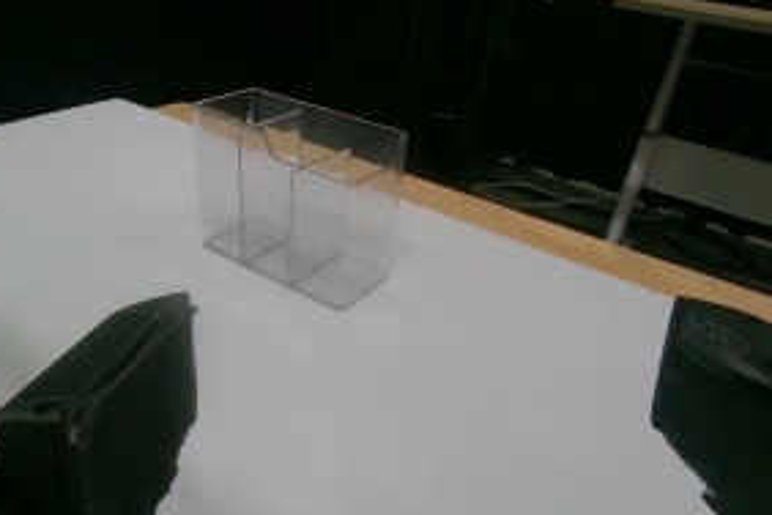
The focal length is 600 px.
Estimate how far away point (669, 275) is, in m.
0.495
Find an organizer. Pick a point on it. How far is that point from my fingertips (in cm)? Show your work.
Where the fingertips would meet: at (412, 335), depth ≈ 11.2 cm
Organizer: at (321, 198), depth ≈ 34.1 cm
Forward = object depth − fingertip depth = 34.1 − 11.2 = 22.9 cm
Right of the fingertips ≈ -3.4 cm
Down from the fingertips ≈ -6.5 cm
Straight-line distance = √(forward² + right² + down²) = √(22.9² + (-3.4)² + (-6.5)²) = 24.0 cm
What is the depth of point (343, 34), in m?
1.563
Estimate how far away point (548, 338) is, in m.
0.370
